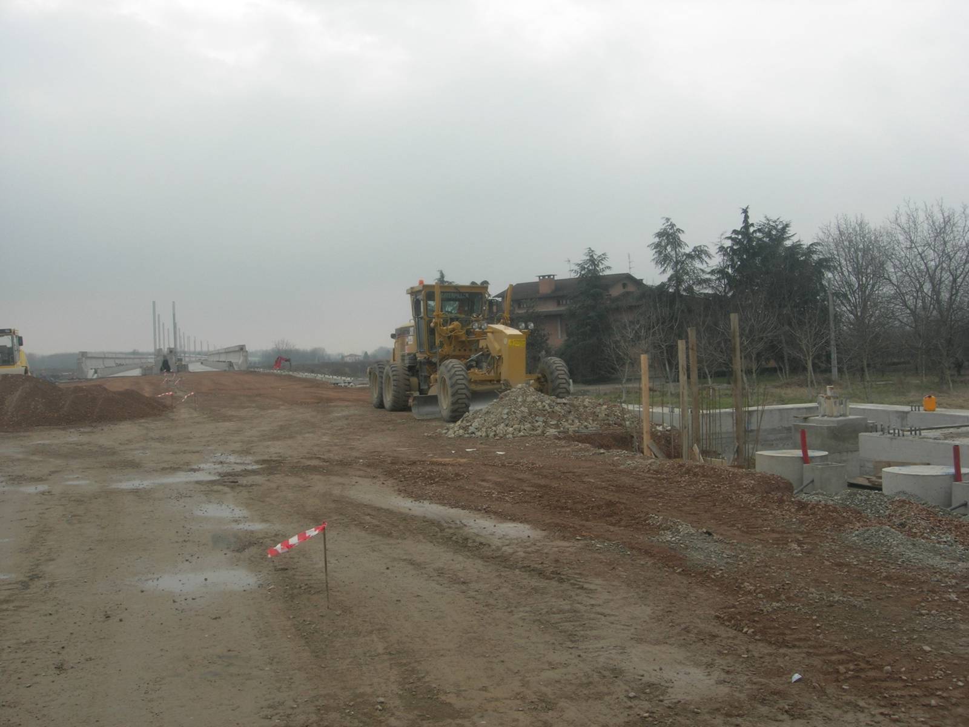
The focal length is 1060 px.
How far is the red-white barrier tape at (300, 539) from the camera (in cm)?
660.0
